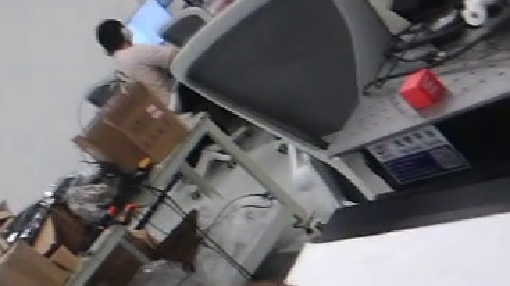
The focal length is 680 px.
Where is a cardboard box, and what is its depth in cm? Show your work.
Position in the image: (135, 128)
Edge pixels: (102, 109), (165, 159)
Span in pixels = sqrt((165 - 102)^2 + (159 - 109)^2) = 80 px
Physical span: about 33.4 cm
Distance from the camera = focal length * physical span / span in pixels = 680 * 33.4 / 80 = 283.9 cm
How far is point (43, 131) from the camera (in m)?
4.440
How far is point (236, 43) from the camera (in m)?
1.370
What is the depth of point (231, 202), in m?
3.514
